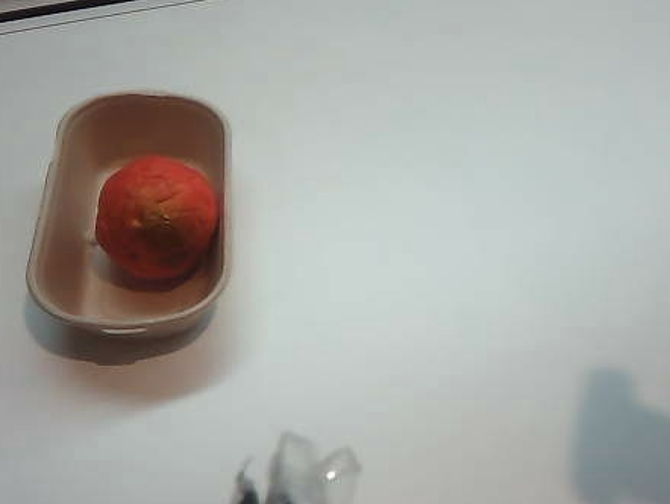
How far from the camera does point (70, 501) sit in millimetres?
365

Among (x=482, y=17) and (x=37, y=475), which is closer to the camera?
(x=37, y=475)

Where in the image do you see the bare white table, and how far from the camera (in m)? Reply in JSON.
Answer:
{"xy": [514, 181], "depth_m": 0.537}

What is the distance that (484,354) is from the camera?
0.45m

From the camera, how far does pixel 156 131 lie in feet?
1.61

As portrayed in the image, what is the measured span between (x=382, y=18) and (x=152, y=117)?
0.26 m

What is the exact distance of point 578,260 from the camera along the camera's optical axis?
19.66 inches

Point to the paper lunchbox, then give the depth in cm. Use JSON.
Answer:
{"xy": [61, 234], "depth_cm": 42.6}

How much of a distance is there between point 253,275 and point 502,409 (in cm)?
18.0

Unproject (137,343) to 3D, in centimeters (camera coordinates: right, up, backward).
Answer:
(-12.1, -5.6, -42.1)

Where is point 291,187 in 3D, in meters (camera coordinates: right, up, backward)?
(-0.032, 0.048, -0.508)

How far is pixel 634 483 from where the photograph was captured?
0.41 m

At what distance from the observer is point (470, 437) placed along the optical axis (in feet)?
1.35

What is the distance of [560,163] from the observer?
55.6 centimetres

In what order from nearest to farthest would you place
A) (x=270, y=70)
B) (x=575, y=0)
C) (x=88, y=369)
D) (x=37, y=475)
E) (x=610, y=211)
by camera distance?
(x=37, y=475)
(x=88, y=369)
(x=610, y=211)
(x=270, y=70)
(x=575, y=0)

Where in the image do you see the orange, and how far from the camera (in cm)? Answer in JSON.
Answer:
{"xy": [156, 216], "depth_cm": 39.7}

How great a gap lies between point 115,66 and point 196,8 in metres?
0.10

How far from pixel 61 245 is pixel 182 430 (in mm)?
137

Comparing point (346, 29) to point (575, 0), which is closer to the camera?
point (346, 29)

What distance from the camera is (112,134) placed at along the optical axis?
19.01 inches
